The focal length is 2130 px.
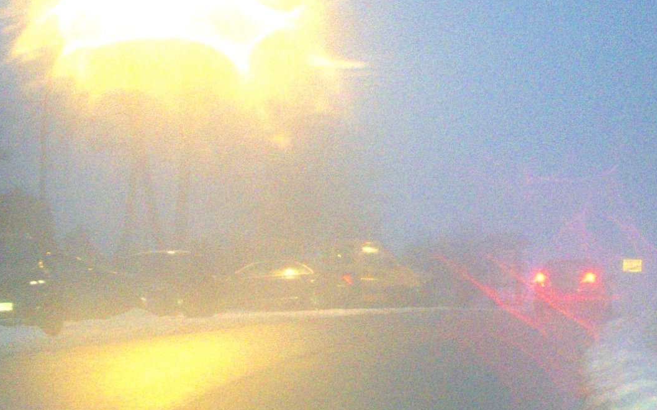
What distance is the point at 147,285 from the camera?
38826 millimetres

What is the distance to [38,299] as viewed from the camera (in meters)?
31.7

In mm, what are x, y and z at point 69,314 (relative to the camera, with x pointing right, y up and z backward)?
(-3886, -1628, -31937)

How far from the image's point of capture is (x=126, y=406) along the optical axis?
17614 millimetres

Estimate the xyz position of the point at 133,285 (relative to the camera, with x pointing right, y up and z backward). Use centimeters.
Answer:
(-354, -146, -3876)

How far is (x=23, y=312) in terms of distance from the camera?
104 feet

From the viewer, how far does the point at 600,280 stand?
53.6 meters

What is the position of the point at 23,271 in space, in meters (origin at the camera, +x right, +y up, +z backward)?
(-4.52, -0.99, -31.64)

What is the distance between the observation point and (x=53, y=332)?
93.2 feet

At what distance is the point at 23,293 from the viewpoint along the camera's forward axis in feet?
104

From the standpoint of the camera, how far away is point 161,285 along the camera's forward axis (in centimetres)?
3881

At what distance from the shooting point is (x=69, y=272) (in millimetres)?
32147
